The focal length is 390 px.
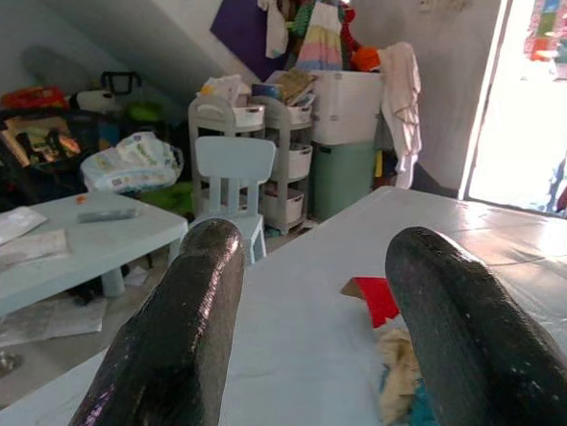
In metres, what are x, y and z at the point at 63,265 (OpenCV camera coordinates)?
(-0.529, 0.127, 0.943)

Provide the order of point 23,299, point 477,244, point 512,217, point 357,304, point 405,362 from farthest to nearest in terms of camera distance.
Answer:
point 23,299 → point 512,217 → point 477,244 → point 357,304 → point 405,362

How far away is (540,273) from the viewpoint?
0.494m

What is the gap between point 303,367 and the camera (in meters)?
0.310

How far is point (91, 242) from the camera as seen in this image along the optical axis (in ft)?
3.477

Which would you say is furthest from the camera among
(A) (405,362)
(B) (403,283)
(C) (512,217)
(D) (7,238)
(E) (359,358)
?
(D) (7,238)

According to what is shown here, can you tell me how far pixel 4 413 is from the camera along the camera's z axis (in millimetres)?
261

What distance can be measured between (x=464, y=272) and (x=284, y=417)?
23.1 centimetres

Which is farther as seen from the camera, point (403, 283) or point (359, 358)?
point (359, 358)

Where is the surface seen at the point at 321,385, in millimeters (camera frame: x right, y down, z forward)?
(29, 129, 293)

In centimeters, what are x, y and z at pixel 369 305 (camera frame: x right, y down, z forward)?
(7.6, 8.1, 34.3)

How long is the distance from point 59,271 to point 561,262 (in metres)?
0.995

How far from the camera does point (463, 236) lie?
0.602 m

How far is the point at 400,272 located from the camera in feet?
0.317

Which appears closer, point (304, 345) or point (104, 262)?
point (304, 345)

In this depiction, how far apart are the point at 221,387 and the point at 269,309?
31.3cm

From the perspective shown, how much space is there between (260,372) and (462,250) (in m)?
0.255

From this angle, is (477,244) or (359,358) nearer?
(359,358)

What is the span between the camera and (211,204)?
1.764 metres

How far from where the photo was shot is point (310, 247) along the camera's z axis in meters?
0.530

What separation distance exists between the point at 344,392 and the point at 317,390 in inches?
0.78

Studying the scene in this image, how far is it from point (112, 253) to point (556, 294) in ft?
3.120

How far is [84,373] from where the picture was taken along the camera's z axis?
29.7 centimetres
